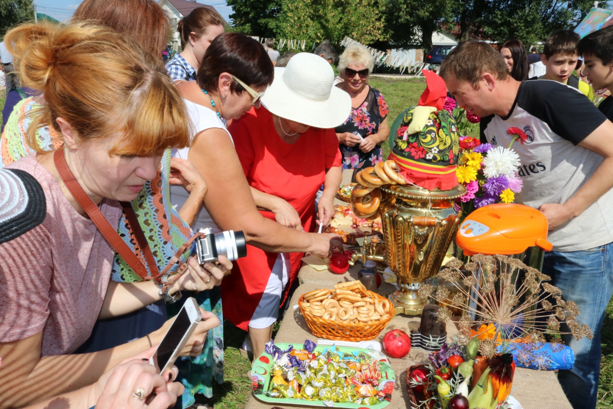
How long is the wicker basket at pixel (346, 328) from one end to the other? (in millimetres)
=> 231 mm
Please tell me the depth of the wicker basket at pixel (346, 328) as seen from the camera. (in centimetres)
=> 148.8 cm
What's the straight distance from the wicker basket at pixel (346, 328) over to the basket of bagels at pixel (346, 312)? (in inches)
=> 2.4 in
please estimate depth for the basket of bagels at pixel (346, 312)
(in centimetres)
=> 153.9 cm
